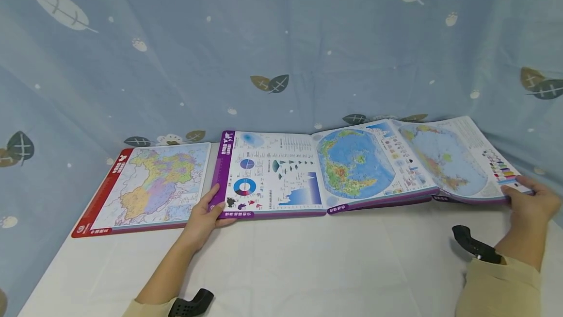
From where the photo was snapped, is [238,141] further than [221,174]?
Yes

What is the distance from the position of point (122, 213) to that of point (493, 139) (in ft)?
2.939

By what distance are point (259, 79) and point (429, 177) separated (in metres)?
0.432

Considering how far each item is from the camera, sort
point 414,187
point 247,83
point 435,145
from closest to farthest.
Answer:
point 414,187 → point 247,83 → point 435,145

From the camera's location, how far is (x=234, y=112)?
589mm

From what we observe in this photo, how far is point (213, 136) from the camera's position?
0.659 m

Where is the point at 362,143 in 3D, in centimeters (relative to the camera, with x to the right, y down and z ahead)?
(21.2, -4.4, 58.0)

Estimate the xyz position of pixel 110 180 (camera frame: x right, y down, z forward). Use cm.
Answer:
(-43.7, 6.2, 58.9)

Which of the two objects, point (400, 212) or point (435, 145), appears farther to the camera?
point (435, 145)

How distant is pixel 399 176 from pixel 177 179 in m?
0.527

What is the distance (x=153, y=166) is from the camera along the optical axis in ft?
1.998

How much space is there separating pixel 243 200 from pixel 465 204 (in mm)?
482

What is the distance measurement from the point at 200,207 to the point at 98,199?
0.292 m

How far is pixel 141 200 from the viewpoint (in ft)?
1.762

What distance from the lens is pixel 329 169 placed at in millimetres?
553

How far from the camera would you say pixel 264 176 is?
549 mm

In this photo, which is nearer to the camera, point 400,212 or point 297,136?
point 400,212

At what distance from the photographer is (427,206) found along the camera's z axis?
47.8 centimetres

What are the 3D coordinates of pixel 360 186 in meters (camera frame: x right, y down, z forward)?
(0.172, 0.068, 0.489)

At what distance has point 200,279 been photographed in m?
0.412

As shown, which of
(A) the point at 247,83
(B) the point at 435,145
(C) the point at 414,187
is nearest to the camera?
(C) the point at 414,187

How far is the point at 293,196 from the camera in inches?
20.23

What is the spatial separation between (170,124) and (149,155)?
4.82 inches
